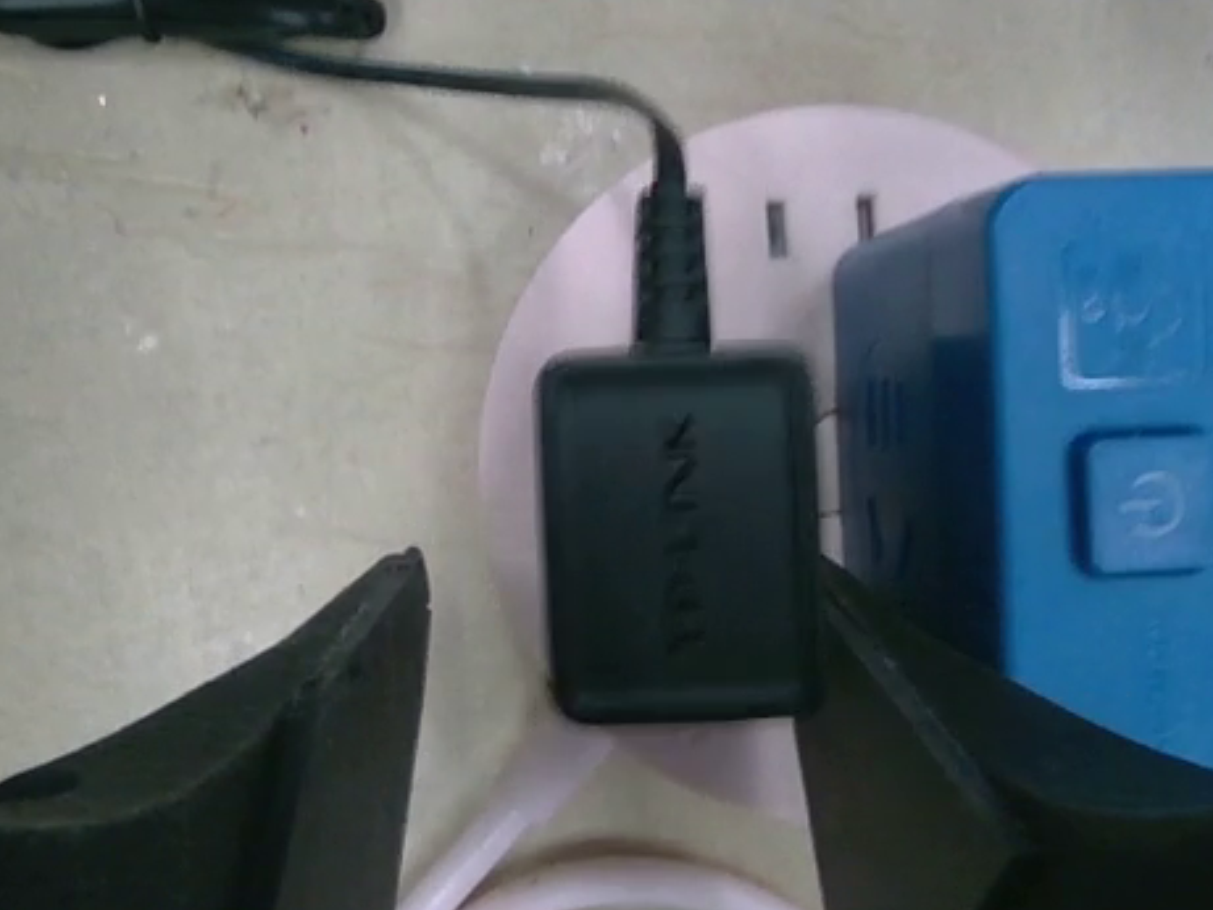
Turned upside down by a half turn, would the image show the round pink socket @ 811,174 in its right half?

no

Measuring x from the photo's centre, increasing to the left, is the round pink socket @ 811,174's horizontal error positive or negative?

negative

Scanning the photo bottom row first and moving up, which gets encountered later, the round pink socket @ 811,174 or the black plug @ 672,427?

the round pink socket

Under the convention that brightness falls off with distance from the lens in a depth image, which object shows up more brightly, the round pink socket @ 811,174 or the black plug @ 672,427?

the black plug

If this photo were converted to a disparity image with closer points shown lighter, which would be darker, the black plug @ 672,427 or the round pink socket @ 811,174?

the round pink socket

